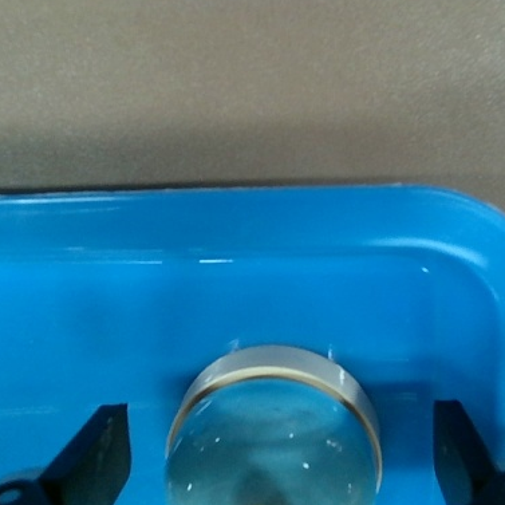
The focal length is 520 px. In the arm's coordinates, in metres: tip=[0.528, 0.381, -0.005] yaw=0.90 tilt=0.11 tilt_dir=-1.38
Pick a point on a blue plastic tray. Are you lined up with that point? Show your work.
Blue plastic tray: pixel (36, 311)
Spot straight below the gripper: (281, 411)
Error right in the picture ≈ -0.071 m
Error up in the picture ≈ 0.035 m
Picture right, in the arm's axes = (cos(yaw), sin(yaw)) = (cos(0.90), sin(0.90)) = (0.622, 0.783)
Picture up, in the arm's axes = (-sin(yaw), cos(yaw)) = (-0.783, 0.622)
Move = error right * picture right + error up * picture up = -0.071 * (0.622, 0.783) + 0.035 * (-0.783, 0.622) = (-0.072, -0.034) m
Goal = tip + move = (0.528, 0.381) + (-0.072, -0.034) = (0.456, 0.347) m
Length of the move = sqrt((-0.072)^2 + (-0.034)^2) = 0.080 m
Lined up (within 0.02 m)? 0.080 >= 0.02, so no
